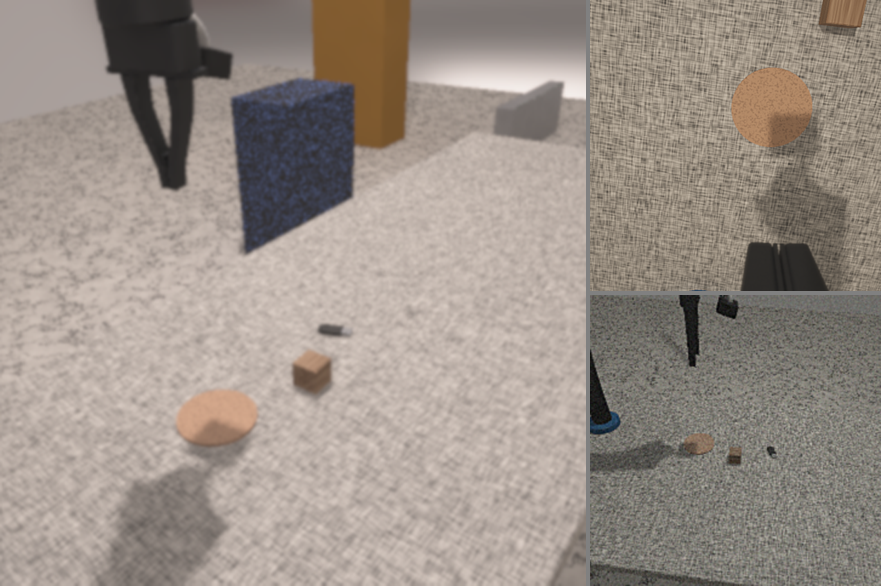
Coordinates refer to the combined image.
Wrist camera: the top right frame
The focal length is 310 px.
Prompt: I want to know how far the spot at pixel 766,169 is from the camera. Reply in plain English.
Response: The estimated depth of the spot at pixel 766,169 from the camera is 35.4 cm.

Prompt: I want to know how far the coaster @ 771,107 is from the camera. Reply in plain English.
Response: The estimated depth of the coaster @ 771,107 from the camera is 32.7 cm.

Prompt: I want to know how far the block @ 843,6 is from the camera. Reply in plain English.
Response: The estimated depth of the block @ 843,6 from the camera is 26.8 cm.

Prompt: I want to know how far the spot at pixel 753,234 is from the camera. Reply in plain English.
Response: The estimated depth of the spot at pixel 753,234 from the camera is 38.2 cm.

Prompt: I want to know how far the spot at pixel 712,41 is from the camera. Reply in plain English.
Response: The estimated depth of the spot at pixel 712,41 from the camera is 31.1 cm.

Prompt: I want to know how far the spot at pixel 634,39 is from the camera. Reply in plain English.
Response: The estimated depth of the spot at pixel 634,39 from the camera is 31.3 cm.

